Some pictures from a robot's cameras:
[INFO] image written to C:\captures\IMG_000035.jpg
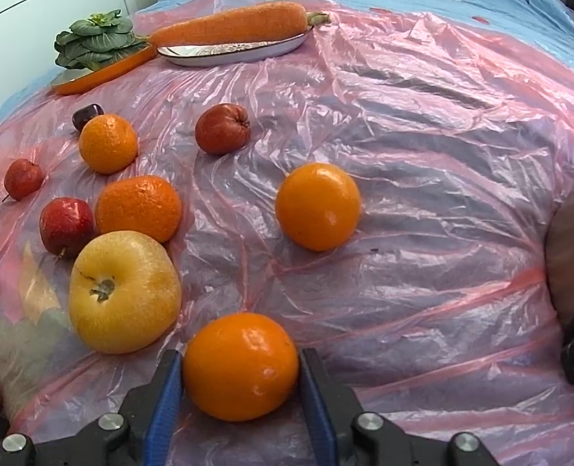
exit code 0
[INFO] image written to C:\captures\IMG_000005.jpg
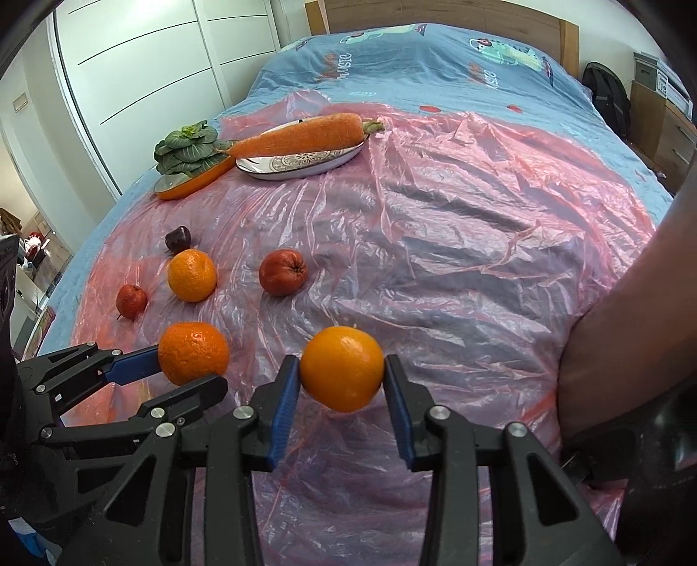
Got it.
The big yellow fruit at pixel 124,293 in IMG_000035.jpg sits eleven centimetres from the camera.
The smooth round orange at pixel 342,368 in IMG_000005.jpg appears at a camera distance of ten centimetres.
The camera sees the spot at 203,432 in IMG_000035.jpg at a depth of ten centimetres.
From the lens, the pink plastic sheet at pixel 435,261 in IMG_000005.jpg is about seventeen centimetres away.
